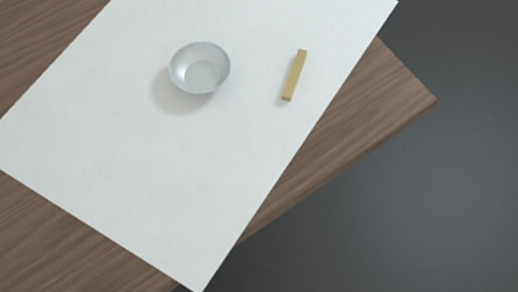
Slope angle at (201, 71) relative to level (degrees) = 0
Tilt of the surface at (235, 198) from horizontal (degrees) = 0
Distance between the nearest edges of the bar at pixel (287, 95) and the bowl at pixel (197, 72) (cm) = 8.1
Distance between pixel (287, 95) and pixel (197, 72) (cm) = 14.3
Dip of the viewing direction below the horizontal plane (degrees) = 64
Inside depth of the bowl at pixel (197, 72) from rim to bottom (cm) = 2.2
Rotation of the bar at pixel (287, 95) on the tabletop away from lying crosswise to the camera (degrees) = 71
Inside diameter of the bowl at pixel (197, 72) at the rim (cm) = 8.7
